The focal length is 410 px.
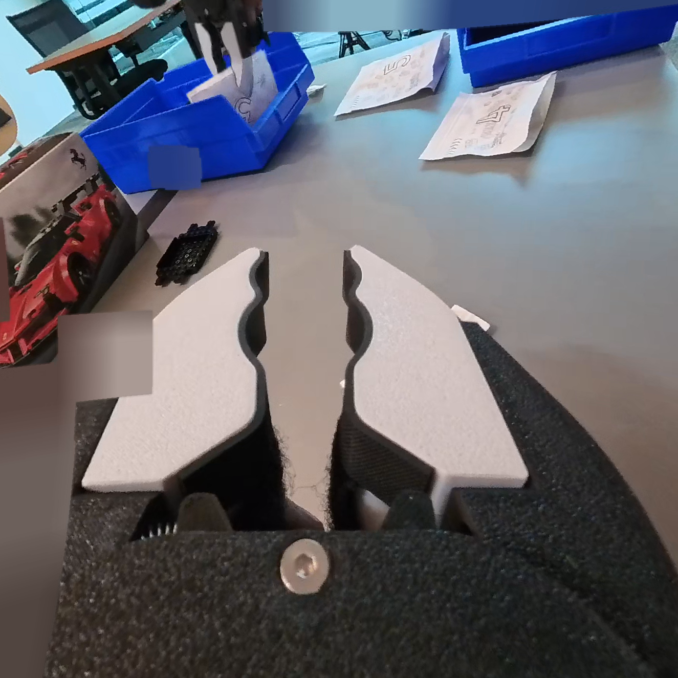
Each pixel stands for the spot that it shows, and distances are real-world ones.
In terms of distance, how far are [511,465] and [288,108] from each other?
1.816ft

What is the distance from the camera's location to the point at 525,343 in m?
0.257

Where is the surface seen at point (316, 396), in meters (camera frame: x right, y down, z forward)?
(-0.017, 0.034, 0.276)

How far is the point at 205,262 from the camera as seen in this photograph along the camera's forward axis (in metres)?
0.410

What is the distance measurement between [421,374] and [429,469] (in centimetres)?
2.0

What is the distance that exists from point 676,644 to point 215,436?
63mm

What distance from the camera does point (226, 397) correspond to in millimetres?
78

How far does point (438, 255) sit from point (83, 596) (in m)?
0.306

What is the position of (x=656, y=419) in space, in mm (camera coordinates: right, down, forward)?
(148, 34, 216)

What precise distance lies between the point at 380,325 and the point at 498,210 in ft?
0.931

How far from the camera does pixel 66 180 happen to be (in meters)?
0.368

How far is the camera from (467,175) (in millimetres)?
369

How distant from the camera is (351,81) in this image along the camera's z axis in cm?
60.0

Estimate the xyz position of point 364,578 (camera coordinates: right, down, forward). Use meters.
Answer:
(0.002, 0.027, 0.054)

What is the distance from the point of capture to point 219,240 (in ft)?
1.401

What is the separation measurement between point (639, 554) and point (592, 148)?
1.248ft

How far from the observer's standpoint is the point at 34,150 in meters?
0.352

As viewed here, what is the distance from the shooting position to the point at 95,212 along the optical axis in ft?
1.326
